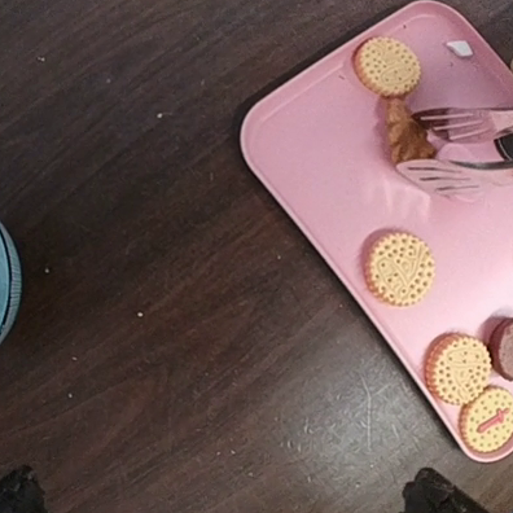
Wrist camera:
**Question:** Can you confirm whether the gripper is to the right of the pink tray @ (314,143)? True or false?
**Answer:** False.

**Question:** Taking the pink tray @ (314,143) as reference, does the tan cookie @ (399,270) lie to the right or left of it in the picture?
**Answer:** right

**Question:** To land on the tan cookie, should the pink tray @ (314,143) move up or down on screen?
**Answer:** down

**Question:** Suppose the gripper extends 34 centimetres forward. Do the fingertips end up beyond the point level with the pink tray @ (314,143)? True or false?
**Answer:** True.

